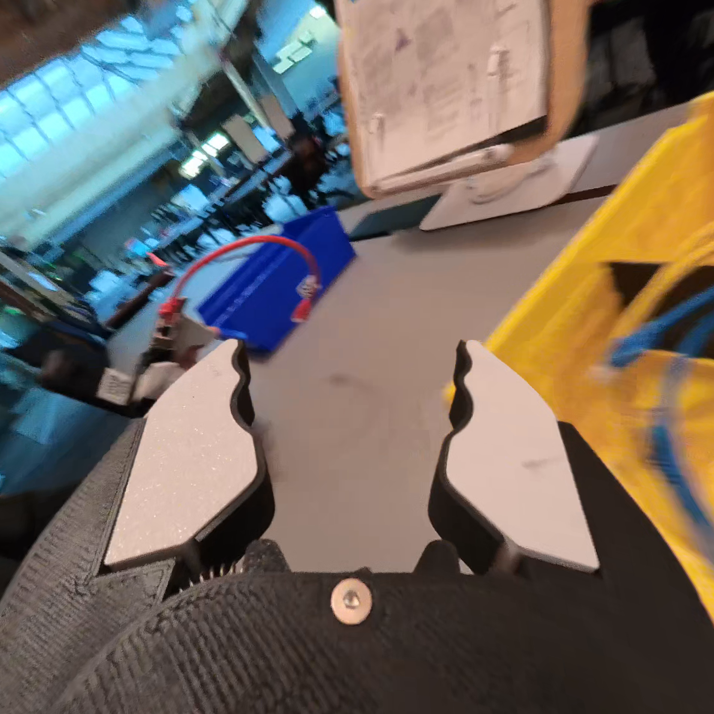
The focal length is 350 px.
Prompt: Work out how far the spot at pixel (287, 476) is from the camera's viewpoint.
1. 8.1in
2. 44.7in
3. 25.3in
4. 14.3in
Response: 4.

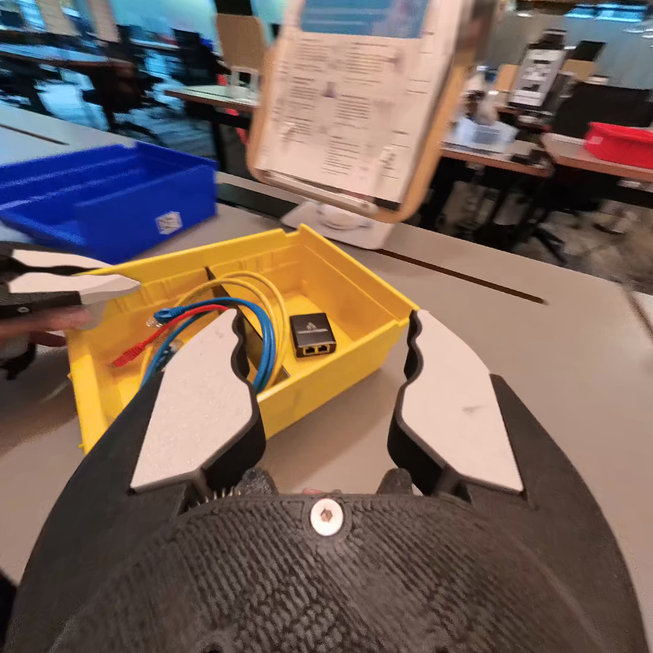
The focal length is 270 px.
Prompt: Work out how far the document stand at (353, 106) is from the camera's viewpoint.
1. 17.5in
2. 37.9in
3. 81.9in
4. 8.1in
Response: 1.

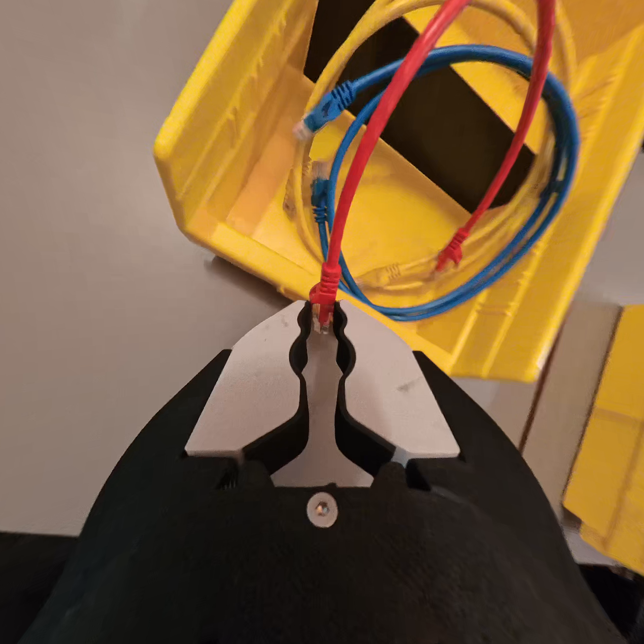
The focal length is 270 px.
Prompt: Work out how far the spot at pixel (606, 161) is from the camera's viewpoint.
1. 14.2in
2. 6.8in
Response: 2.

